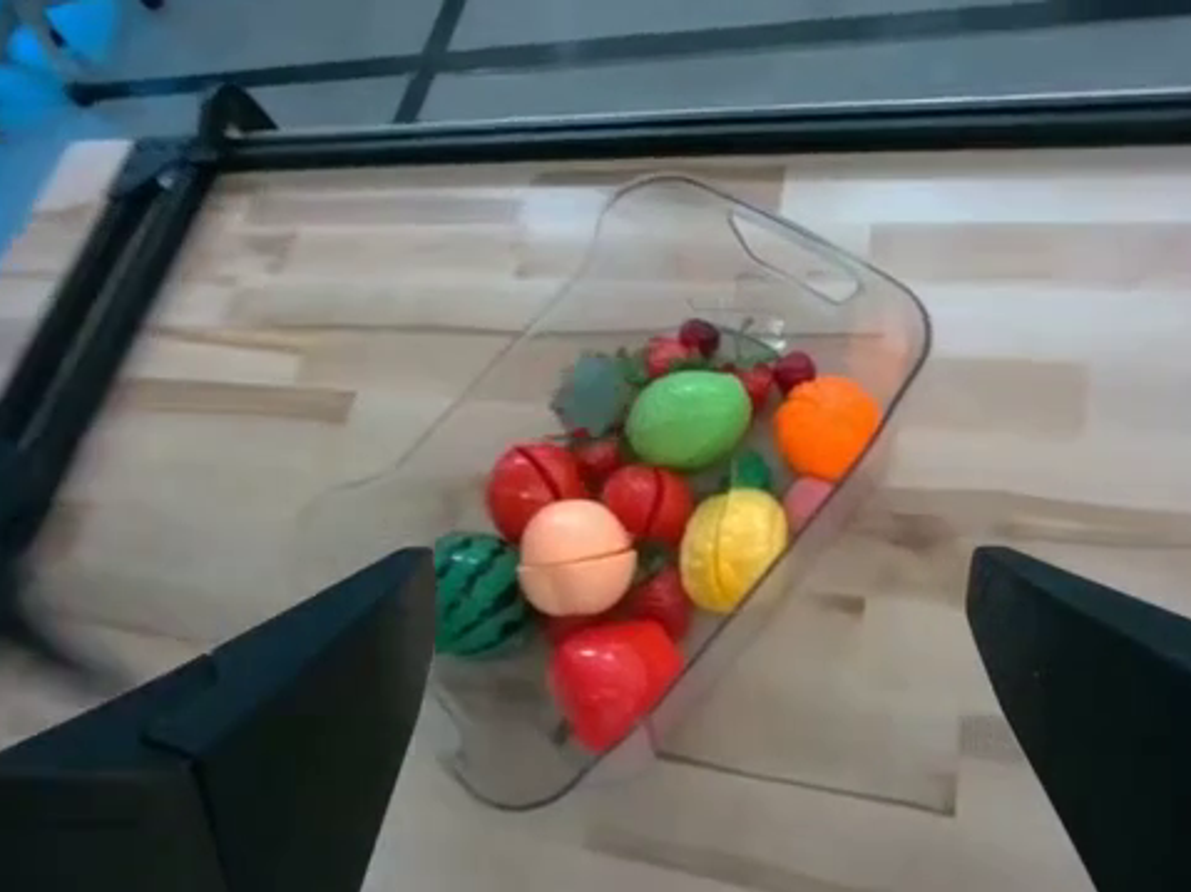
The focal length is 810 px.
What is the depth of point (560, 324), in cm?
49.3
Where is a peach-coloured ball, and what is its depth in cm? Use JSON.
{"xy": [580, 557], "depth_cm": 34.6}
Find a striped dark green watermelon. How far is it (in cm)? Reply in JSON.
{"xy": [486, 612], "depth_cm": 37.1}
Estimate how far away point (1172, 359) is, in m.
0.39
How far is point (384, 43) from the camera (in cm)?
216.2
